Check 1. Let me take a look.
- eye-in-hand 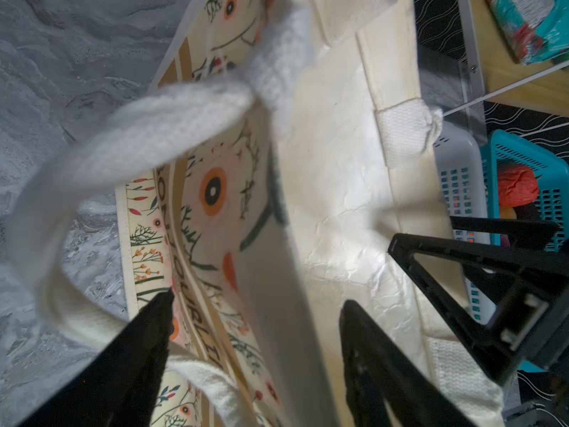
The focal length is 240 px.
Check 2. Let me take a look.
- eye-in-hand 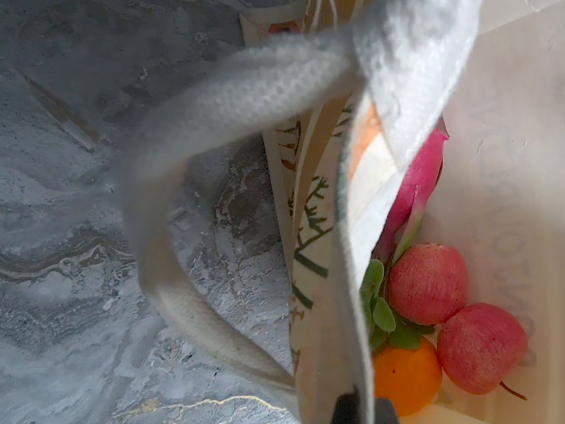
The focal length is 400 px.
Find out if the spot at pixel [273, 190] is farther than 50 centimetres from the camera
No.
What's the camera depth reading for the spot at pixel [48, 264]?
27.8 centimetres.
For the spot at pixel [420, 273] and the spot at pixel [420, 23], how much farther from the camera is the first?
19.9 centimetres.
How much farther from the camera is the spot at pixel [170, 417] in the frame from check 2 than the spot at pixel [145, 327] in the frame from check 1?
20.6 centimetres.
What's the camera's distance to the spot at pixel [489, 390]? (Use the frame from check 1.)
18.3 centimetres.
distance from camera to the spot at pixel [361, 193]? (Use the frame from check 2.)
8.1 centimetres.
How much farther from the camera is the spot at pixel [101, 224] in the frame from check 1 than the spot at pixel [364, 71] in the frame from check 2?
18.3 centimetres.
